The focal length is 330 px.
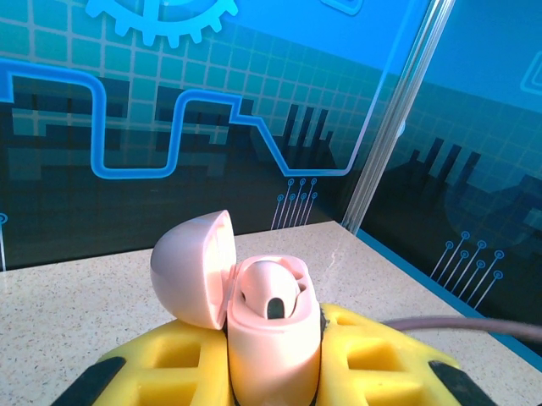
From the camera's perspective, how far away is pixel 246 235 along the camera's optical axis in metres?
0.738

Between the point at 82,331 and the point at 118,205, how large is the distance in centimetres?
19.9

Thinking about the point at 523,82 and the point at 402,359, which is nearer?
the point at 402,359

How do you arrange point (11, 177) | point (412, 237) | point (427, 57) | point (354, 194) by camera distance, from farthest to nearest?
point (354, 194)
point (412, 237)
point (427, 57)
point (11, 177)

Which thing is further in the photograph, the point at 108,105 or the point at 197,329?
the point at 108,105

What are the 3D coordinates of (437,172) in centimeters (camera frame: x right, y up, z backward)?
(38.8, 6.9, -76.4)

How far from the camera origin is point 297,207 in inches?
31.84

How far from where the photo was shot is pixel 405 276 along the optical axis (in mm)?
755

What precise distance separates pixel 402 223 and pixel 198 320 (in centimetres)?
85.4

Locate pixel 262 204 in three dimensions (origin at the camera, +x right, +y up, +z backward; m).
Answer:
(-0.018, -0.004, -0.731)

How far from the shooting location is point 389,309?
0.631 metres

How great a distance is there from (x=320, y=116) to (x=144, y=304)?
498mm

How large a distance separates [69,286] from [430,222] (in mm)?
748

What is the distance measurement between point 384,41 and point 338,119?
189mm

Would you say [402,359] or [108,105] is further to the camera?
[108,105]

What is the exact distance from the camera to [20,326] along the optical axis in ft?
1.336

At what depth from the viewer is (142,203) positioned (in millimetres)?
561

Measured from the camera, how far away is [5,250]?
1.537 ft

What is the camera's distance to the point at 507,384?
20.85 inches

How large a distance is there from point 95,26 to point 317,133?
45.7 cm

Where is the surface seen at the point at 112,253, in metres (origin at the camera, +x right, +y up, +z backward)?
(-0.277, -0.089, -0.571)

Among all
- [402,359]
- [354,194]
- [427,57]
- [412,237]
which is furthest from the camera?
[354,194]

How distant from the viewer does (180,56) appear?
1.591 ft
